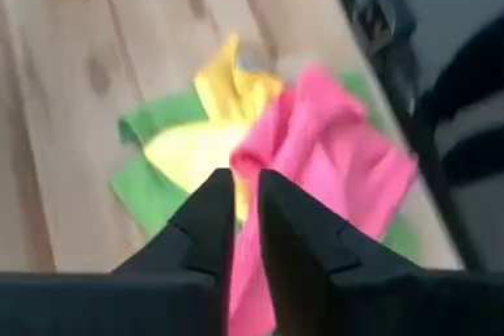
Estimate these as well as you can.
The separation between the fingertips and the towel at pixel [314, 140] measures 20cm.
